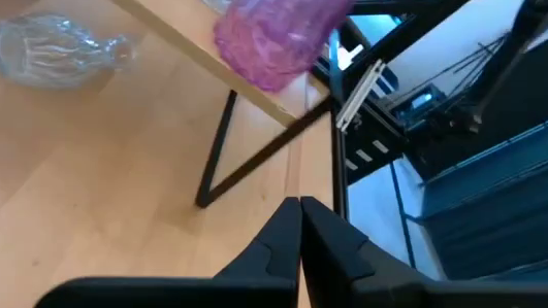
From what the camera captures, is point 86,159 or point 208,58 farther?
point 86,159

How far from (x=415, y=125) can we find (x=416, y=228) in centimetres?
207.7

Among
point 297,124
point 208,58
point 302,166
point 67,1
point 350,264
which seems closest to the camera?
point 350,264

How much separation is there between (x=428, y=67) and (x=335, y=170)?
3287mm

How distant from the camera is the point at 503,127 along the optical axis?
2648 millimetres

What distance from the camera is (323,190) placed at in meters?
0.50

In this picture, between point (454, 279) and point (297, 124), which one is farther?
point (454, 279)

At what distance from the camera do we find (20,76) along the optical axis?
0.884 ft

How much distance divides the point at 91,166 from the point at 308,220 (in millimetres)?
248

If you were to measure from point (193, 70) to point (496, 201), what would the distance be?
258.6cm

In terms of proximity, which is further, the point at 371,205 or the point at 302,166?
the point at 371,205

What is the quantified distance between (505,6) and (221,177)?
354.3 centimetres

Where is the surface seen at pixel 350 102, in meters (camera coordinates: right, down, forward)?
(0.143, -0.097, 0.630)

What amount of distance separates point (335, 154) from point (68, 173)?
1.343 ft

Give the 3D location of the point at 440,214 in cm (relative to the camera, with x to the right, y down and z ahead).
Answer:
(130.5, 47.9, 264.6)

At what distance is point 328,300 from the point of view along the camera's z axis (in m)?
0.07

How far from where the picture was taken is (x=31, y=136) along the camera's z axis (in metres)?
0.25

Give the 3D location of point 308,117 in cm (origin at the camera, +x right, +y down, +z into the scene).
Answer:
(2.5, -2.6, 24.5)

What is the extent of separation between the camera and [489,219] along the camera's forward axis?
233.2 cm

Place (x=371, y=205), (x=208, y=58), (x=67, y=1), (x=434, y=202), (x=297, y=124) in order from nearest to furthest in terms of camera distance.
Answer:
(x=208, y=58) → (x=297, y=124) → (x=67, y=1) → (x=371, y=205) → (x=434, y=202)

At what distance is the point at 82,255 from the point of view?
0.781 feet

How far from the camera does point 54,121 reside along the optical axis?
27.2 cm

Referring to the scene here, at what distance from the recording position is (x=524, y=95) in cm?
251.4
